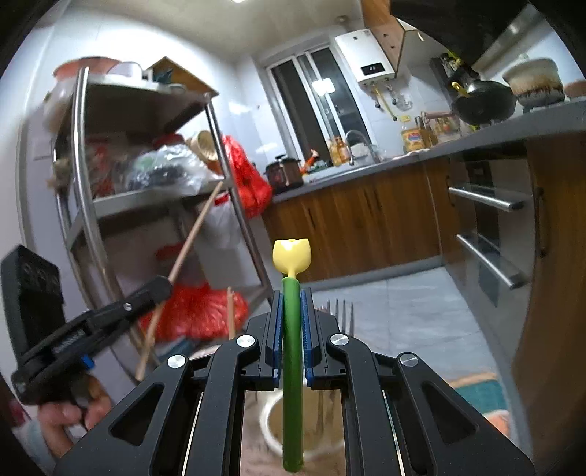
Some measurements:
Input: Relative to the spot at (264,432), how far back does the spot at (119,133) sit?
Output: 0.407 meters
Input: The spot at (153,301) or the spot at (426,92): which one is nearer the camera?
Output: the spot at (153,301)
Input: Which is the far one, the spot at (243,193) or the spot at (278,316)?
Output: the spot at (243,193)
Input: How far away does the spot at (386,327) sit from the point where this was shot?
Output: 1.038 meters
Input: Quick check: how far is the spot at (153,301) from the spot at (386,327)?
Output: 1.142 meters
